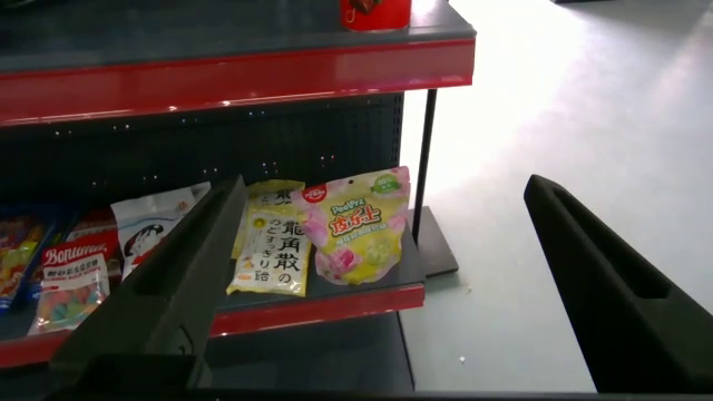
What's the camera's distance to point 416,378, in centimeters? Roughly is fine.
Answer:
98 centimeters
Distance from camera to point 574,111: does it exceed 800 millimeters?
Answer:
yes
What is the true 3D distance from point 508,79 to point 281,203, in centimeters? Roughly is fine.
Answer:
173 centimeters
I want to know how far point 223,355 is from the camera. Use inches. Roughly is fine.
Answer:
36 inches
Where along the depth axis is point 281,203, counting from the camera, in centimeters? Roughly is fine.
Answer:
73 centimeters
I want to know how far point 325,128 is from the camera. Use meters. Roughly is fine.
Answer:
0.74 meters
